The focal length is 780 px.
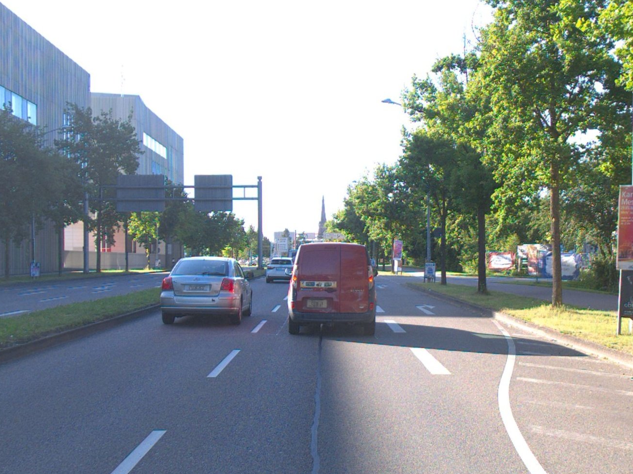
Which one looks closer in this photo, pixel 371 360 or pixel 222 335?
pixel 371 360

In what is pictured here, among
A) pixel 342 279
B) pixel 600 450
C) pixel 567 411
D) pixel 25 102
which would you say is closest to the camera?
pixel 600 450

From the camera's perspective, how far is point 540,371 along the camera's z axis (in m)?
10.4

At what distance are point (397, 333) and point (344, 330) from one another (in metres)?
1.16

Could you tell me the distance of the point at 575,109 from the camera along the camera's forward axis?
19.5 m

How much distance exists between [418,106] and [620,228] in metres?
15.7

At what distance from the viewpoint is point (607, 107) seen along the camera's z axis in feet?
58.2

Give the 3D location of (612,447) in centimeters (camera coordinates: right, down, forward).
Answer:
(239, 162, 618)

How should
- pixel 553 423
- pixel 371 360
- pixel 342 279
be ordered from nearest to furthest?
pixel 553 423, pixel 371 360, pixel 342 279

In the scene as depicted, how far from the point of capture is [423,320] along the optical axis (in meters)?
18.8

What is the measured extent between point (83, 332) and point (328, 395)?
7432 mm

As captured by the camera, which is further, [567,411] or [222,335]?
[222,335]

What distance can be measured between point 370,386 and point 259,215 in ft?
191

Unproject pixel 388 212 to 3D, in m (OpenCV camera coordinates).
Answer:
(6.31, -2.00, 67.71)

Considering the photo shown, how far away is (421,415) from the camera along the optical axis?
751 cm

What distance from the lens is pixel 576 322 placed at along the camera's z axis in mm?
16880

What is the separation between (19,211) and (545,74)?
126 ft

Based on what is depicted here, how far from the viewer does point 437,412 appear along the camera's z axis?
765cm

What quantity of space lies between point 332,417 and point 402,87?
23.3m

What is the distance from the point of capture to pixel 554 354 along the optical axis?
12241 mm

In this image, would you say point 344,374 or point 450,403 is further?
point 344,374

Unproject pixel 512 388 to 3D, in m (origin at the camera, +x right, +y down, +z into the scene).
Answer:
(2.33, 1.72, 9.18)

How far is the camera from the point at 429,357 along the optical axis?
39.0 ft
